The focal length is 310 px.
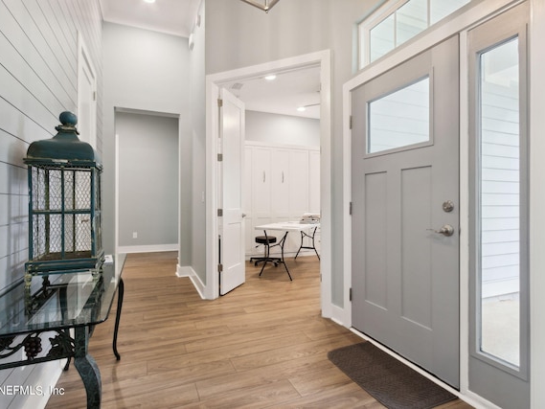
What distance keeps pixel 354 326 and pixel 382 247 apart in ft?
2.50

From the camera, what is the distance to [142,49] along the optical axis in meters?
4.57

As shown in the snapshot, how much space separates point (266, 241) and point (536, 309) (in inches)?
142

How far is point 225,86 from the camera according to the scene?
3580mm

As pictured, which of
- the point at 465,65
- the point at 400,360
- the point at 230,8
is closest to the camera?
the point at 465,65

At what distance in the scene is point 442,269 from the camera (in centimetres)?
187

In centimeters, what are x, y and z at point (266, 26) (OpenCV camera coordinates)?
(-6, -180, 314)

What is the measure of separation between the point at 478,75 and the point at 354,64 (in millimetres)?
1100

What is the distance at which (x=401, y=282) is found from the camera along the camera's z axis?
2156mm

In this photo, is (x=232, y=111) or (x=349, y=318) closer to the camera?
(x=349, y=318)

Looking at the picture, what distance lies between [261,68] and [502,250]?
102 inches

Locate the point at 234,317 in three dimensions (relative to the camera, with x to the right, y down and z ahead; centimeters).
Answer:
(-36, 107, 292)

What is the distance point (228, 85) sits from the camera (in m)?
3.53

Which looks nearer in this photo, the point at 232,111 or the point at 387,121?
the point at 387,121

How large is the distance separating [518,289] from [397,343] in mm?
925

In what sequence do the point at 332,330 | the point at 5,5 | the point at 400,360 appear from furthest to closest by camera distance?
the point at 332,330, the point at 400,360, the point at 5,5

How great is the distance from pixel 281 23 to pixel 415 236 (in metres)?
2.38

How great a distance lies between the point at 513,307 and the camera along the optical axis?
154 centimetres

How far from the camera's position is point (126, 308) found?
123 inches

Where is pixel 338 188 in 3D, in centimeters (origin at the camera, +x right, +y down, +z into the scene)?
(59, -14, 277)

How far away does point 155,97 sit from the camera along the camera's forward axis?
4624 millimetres

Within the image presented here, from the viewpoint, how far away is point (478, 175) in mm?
1678

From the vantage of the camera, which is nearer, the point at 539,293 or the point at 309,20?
the point at 539,293
